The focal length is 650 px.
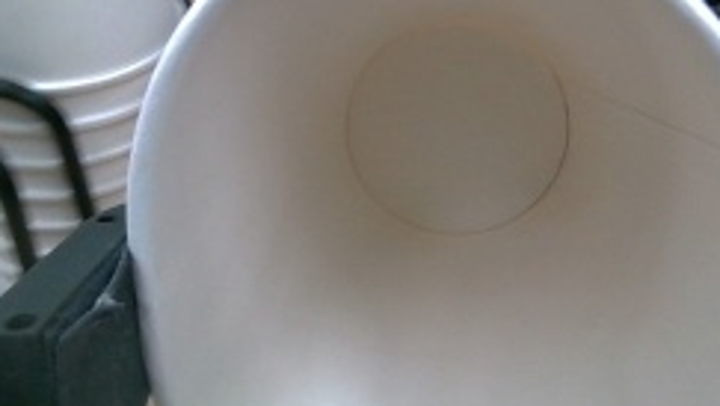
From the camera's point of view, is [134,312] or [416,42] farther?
[416,42]

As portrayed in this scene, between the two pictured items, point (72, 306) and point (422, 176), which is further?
point (422, 176)

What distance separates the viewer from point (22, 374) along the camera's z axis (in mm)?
64

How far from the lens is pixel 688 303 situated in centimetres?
8.4

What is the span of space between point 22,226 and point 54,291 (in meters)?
0.126

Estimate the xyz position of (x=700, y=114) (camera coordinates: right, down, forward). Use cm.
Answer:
(4.1, -1.1, 7.6)

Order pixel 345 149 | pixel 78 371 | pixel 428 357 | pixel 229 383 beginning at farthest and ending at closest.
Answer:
1. pixel 345 149
2. pixel 428 357
3. pixel 229 383
4. pixel 78 371

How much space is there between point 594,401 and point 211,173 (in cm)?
6.4

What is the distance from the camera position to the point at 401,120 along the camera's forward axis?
133mm

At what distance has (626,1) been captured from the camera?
0.072m

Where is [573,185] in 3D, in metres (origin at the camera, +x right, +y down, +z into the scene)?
(0.040, -0.003, 0.121)

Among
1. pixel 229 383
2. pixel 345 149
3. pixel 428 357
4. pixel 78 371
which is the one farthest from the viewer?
pixel 345 149

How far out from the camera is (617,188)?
0.101 m

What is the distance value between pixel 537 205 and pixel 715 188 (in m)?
0.056

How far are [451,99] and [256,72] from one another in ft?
0.171

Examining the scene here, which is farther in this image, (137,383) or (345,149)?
(345,149)

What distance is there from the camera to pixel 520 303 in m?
0.117

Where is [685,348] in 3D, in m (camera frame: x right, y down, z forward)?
(0.042, 0.019, 0.083)

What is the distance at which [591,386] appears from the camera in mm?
95

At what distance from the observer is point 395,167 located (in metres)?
0.138

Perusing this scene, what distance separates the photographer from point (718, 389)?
0.077 metres

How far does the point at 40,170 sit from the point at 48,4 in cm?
5.6

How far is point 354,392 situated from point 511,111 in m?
0.062
